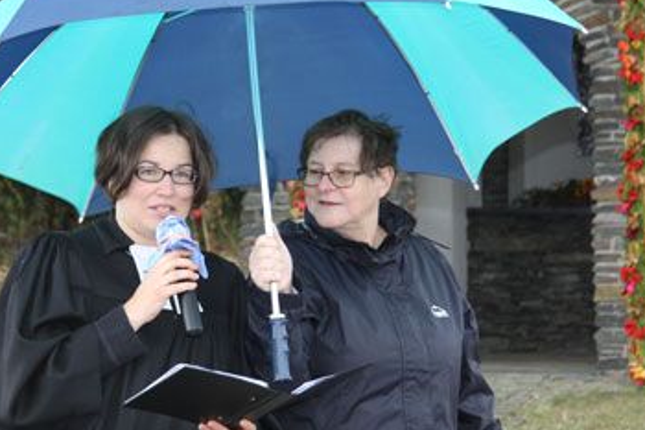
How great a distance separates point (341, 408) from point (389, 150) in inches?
21.9

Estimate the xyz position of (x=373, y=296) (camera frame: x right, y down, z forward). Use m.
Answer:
(0.10, 0.17, 3.98)

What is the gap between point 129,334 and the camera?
359cm

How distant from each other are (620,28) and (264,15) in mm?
8629

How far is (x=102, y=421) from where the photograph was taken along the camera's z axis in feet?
12.0

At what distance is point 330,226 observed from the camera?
13.1ft

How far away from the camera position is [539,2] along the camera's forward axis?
14.1ft

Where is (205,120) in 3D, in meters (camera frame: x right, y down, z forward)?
(-0.28, -0.23, 4.63)

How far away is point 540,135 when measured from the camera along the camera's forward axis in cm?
1761

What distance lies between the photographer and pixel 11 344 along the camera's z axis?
363cm

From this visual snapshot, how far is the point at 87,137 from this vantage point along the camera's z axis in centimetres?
442

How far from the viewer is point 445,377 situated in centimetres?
398

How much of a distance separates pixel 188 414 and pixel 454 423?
0.69 m

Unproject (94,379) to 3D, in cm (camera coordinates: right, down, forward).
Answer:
(-42, 31, 359)

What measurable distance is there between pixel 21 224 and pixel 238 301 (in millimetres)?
18946

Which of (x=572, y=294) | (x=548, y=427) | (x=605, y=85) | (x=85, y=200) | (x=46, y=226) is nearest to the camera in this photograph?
(x=85, y=200)

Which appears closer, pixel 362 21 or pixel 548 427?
pixel 362 21

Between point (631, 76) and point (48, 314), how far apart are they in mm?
9769

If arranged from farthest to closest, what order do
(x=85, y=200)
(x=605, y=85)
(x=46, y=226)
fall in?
(x=46, y=226), (x=605, y=85), (x=85, y=200)

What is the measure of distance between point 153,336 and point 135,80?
3.09 feet

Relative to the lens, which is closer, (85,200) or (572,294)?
(85,200)

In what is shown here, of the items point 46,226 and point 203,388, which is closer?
point 203,388

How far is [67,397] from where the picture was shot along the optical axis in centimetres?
358
